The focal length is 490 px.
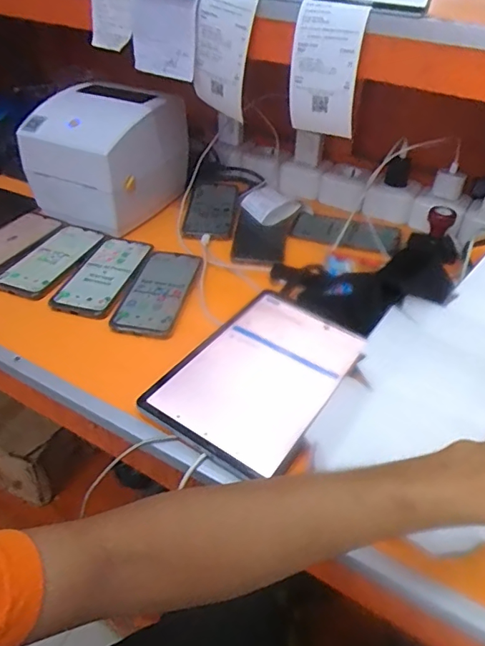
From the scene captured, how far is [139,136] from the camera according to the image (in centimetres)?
71.2

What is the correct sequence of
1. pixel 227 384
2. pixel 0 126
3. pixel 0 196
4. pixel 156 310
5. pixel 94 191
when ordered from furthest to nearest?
1. pixel 0 196
2. pixel 0 126
3. pixel 94 191
4. pixel 156 310
5. pixel 227 384

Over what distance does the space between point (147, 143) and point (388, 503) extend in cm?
62.9

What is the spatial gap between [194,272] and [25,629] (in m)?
0.48

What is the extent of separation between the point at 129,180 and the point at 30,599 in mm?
568

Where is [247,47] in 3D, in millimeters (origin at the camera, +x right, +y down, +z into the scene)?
(6, -337, 598)

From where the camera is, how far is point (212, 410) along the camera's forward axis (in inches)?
19.67

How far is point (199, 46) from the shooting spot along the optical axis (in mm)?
620

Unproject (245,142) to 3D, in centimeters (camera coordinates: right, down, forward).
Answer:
(0.5, -34.5, 93.6)

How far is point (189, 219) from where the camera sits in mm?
795

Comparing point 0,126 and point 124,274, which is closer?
point 124,274

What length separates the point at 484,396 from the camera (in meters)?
0.54

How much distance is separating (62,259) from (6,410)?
603 mm

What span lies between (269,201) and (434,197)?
267 millimetres

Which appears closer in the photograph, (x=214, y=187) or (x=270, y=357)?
(x=270, y=357)

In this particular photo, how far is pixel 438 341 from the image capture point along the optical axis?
1.926 feet

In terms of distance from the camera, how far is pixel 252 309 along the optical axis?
61.7 cm

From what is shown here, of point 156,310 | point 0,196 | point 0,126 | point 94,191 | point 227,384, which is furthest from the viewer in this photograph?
point 0,196

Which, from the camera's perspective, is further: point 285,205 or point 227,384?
point 285,205

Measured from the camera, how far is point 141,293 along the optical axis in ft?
2.08

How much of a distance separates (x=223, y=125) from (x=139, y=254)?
318 millimetres

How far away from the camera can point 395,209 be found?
0.82m

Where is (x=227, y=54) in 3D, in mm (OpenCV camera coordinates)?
(-18, -328, 599)
